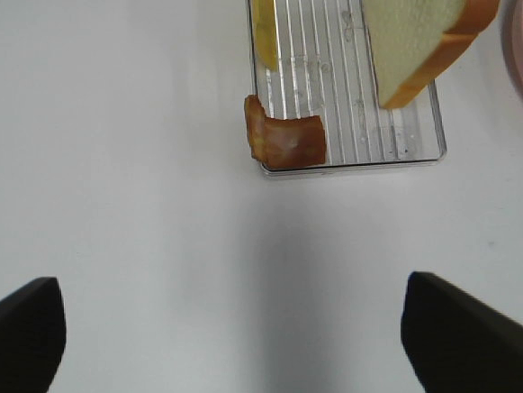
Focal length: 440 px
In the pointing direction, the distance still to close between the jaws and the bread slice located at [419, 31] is 21.7 centimeters.
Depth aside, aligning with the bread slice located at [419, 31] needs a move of 12.9 centimeters to the right and 6.5 centimeters up.
